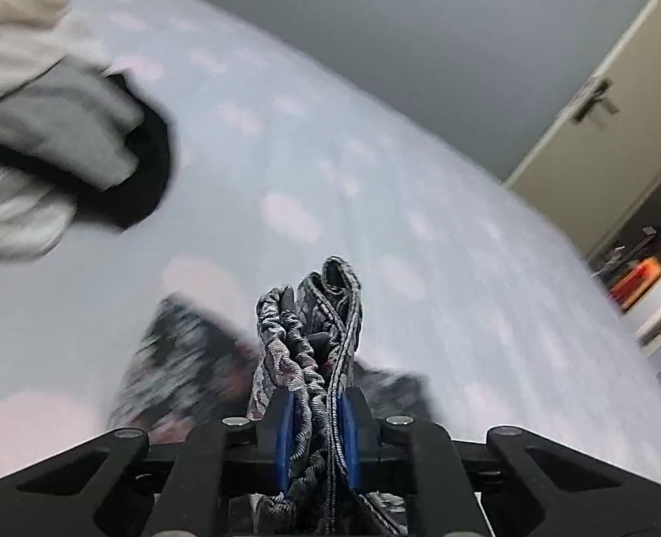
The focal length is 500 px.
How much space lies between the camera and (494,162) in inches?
85.04

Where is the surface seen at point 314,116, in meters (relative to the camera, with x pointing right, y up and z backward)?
(-0.026, 0.257, -0.802)

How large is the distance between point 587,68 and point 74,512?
2.375 m

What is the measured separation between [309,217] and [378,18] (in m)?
1.647

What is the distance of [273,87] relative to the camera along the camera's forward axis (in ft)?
2.617

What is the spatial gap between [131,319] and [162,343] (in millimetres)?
44

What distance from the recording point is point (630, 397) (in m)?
0.751

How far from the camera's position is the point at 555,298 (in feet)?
2.867

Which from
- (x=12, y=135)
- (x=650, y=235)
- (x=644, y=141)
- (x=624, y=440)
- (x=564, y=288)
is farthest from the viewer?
(x=650, y=235)

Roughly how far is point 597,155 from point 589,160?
2.09 inches

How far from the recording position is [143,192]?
35.3 centimetres

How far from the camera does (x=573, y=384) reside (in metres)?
0.617

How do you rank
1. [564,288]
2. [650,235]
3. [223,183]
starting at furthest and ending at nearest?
[650,235], [564,288], [223,183]

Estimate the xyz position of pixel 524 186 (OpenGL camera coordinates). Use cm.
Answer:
(90.1, 38.4, -214.3)

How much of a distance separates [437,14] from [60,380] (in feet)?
6.666

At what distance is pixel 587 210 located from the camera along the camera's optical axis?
2253 millimetres

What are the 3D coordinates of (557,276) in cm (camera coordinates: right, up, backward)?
(51.5, -1.5, -102.8)

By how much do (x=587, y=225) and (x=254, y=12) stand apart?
1.904 m

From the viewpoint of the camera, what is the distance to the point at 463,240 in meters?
0.767

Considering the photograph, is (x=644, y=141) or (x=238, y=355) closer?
(x=238, y=355)

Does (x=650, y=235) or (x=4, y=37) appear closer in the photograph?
(x=4, y=37)

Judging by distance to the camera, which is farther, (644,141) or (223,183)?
(644,141)

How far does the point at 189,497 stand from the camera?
7.0 cm
